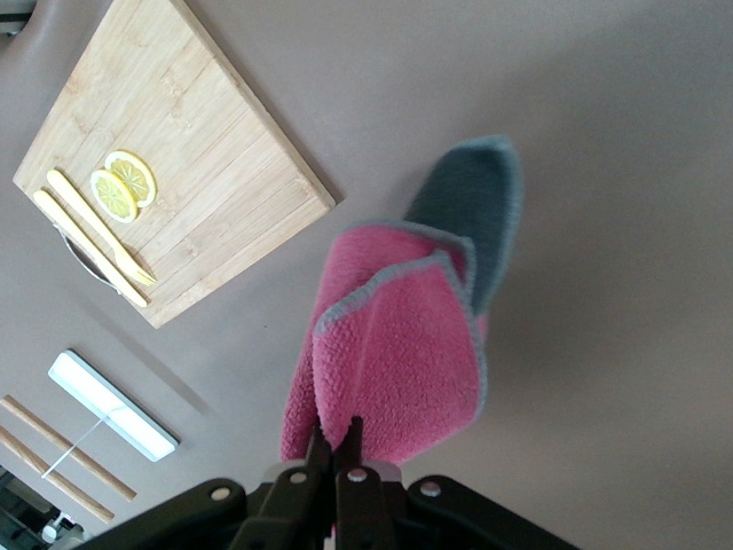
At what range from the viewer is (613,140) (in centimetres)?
30.6

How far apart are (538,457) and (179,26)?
1.780ft

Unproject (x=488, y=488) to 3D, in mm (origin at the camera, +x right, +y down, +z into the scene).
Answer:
(146, 260, 540)

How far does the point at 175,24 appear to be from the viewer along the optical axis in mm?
352

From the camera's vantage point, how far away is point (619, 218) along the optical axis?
0.331m

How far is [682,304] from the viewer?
1.143 feet

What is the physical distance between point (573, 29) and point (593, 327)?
0.776ft

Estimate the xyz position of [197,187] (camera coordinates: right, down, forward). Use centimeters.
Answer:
(-16.6, -8.7, 42.8)

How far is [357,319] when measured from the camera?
15.3cm

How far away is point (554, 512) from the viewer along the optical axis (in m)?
0.527

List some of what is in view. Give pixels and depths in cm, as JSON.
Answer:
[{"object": "cloth", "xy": [389, 343], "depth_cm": 17.7}]

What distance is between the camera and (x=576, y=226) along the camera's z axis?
34.4 cm

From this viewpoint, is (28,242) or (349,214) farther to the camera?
(28,242)

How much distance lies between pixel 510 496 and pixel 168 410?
52.0cm

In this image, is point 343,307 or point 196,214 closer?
point 343,307

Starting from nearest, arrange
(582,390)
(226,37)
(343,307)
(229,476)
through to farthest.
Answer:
(343,307) < (226,37) < (582,390) < (229,476)

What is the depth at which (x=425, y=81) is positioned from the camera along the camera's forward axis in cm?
32.6

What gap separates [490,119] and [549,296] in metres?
0.159
